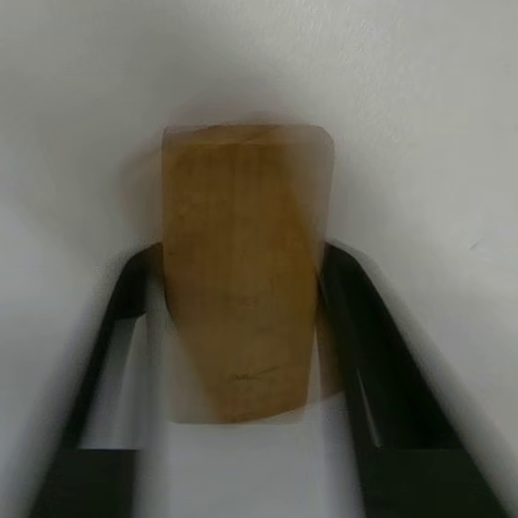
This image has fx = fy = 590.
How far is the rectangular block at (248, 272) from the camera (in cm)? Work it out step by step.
Actual size ≈ 3.5 cm
Edge pixels: (161, 269), (317, 275)
Size in pixels = √((317 - 161)² + (275 - 269)²) = 156 px
Depth = focal length · actual size / size in pixels = 590 · 3.5 / 156 = 13.2 cm
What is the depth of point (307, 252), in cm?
12.9
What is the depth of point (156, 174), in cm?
14.0
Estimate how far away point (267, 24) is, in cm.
13.0
